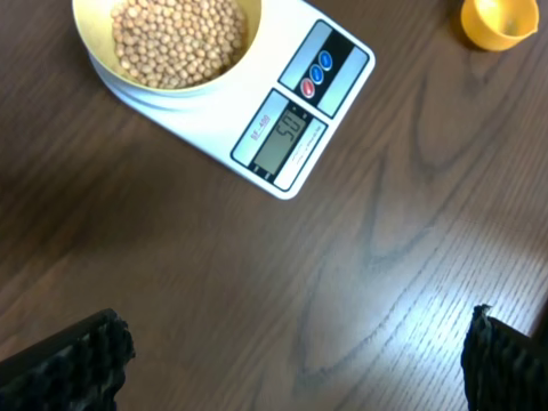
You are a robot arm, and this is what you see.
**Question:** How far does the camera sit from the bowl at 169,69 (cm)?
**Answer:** 27.0

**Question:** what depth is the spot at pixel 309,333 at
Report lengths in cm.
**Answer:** 30.7

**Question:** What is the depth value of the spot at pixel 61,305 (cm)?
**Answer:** 30.3

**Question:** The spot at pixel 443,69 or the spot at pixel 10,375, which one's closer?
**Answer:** spot at pixel 10,375

